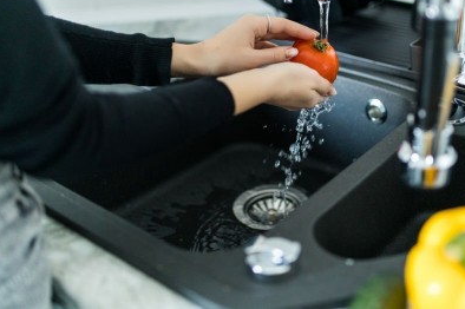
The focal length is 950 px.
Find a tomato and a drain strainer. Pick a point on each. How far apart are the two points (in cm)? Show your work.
Tomato: pixel (318, 57), depth ~ 123.8 cm
Drain strainer: pixel (266, 205), depth ~ 137.7 cm
Offset across the image ~ 22.0 cm
Depth offset = 137.7 - 123.8 = 13.9 cm
Total distance = sqrt(offset across the image**2 + depth offset**2) = sqrt(22.0**2 + 13.9**2) = 26.0 cm
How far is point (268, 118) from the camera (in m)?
1.479
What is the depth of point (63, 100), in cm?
93.7
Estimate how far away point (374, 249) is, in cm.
121.2
